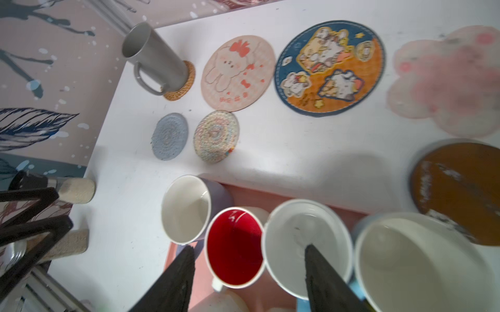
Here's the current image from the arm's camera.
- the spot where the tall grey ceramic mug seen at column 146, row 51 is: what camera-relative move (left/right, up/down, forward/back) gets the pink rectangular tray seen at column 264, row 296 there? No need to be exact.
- left by 220 mm, then up by 380 mm, then forward by 78 mm
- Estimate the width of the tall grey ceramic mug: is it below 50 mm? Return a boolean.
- false
